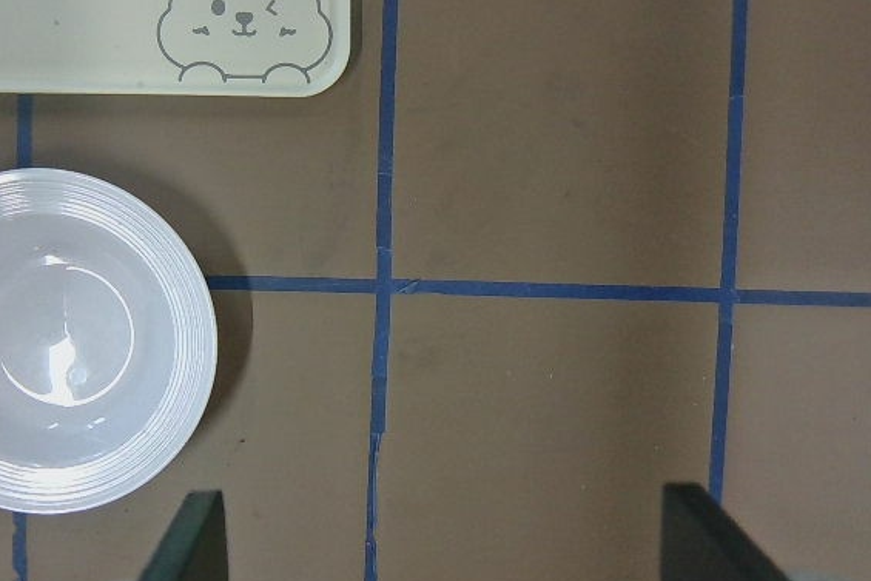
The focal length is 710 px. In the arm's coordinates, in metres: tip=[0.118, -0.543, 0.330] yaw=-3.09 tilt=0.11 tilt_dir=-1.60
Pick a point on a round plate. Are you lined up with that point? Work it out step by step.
Round plate: pixel (51, 336)
Where the gripper would land: (401, 334)
Gap right in the picture ≈ -0.238 m
Gap up in the picture ≈ 0.004 m
Picture right, in the arm's axes = (cos(yaw), sin(yaw)) = (cos(-3.09), sin(-3.09)) = (-0.999, -0.052)
Picture up, in the arm's axes = (-sin(yaw), cos(yaw)) = (0.052, -0.999)
Move = gap right * picture right + gap up * picture up = -0.238 * (-0.999, -0.052) + 0.004 * (0.052, -0.999) = (0.238, 0.008) m
Goal = tip + move = (0.118, -0.543) + (0.238, 0.008) = (0.356, -0.535) m
Length of the move = sqrt(0.238^2 + 0.008^2) = 0.238 m
Lined up (within 0.02 m)? 0.238 >= 0.02, so no
